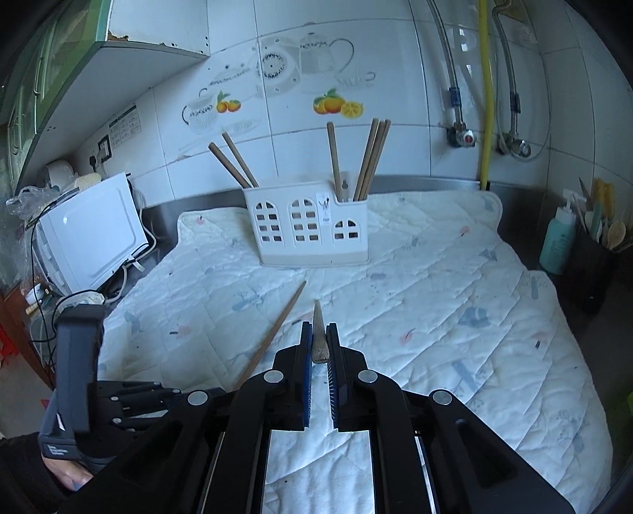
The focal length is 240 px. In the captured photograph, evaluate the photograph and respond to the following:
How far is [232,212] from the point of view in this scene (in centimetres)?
54.3

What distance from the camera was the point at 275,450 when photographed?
162mm

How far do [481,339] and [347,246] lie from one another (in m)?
0.244

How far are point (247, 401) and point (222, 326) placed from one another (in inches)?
10.46

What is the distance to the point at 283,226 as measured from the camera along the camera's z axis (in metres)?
0.382

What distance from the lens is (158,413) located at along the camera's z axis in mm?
184

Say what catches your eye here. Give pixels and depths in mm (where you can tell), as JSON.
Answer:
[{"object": "teal bottle", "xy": [558, 241]}, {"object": "holder", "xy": [313, 225], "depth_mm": 372}, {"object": "white microwave", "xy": [91, 237]}]

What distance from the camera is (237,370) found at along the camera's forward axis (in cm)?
24.2

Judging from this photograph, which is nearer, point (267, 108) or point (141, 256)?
point (267, 108)

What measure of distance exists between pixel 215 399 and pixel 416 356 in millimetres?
220

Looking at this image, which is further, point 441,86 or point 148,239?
point 148,239

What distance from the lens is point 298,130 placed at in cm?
45.2

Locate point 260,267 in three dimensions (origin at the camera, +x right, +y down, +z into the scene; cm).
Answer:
(-9.9, -0.3, 42.9)

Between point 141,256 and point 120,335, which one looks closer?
point 120,335

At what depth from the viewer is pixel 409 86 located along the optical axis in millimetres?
352

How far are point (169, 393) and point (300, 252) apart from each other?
0.290 metres

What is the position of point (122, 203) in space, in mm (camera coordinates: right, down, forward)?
(-529, -178, 492)

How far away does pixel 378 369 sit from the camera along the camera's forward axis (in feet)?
0.737
